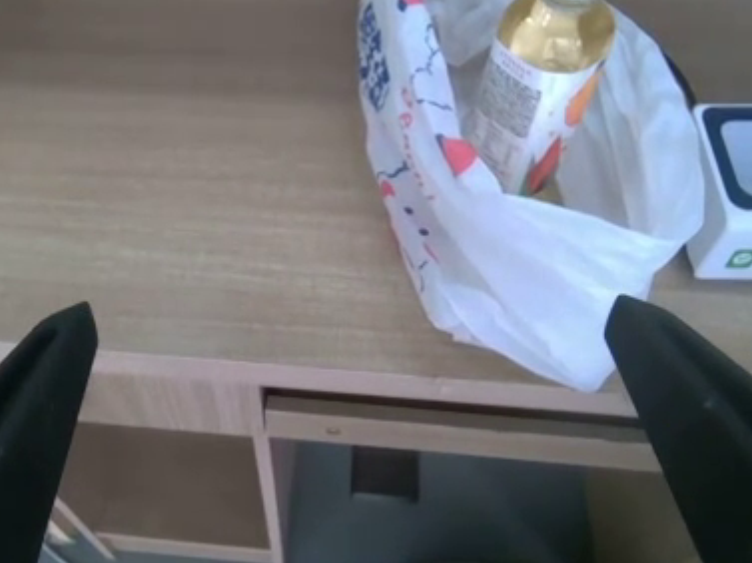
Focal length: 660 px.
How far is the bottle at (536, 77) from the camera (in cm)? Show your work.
Actual size ~ 6.8 cm
Opposite edges: (489, 61), (592, 98)
Size in the image = sqrt((592 - 489)**2 + (98 - 61)**2) = 109 px
Depth = focal length * actual size / size in the image = 660 * 6.8 / 109 = 41.2 cm
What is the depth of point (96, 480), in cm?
91.6
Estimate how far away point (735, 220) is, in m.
0.41
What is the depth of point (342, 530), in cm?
105.2
